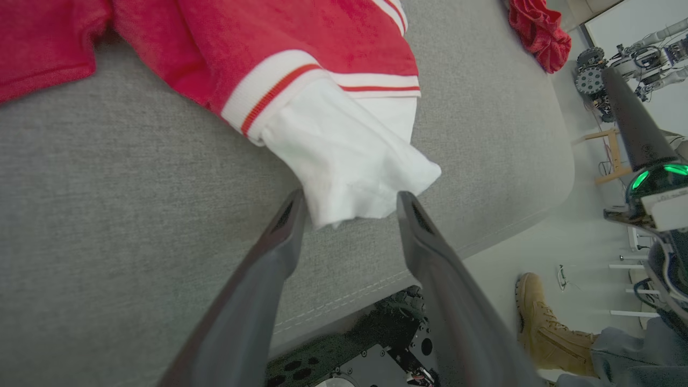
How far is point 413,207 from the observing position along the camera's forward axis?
0.095 m

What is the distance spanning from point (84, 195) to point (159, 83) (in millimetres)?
55

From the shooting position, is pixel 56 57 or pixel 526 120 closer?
pixel 56 57

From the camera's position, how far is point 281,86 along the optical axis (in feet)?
0.323

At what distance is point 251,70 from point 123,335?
11.5 centimetres

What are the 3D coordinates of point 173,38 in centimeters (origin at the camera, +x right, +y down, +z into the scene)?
(-6.9, -5.8, 10.3)

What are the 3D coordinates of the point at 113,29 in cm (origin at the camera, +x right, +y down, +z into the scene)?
(-9.8, -6.5, 10.5)

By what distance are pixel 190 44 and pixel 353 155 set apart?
82mm

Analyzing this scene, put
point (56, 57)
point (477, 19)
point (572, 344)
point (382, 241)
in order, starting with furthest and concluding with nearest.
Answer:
point (572, 344) → point (477, 19) → point (382, 241) → point (56, 57)

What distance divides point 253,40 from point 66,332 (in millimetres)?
129

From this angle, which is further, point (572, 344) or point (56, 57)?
point (572, 344)

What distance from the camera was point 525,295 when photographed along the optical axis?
37.12 inches

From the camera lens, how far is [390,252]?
0.180 meters

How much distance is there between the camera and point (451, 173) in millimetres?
223

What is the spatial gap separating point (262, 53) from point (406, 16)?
0.173m

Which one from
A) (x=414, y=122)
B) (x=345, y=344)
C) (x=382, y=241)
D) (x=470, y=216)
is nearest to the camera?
(x=382, y=241)

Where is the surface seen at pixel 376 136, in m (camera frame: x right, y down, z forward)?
(0.014, -0.020, 0.114)

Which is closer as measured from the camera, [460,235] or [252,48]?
[252,48]

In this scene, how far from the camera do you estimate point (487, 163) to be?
260mm

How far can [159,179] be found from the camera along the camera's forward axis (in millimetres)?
110

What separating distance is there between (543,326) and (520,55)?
907mm

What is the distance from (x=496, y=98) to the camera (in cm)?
29.2

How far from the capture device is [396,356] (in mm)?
388
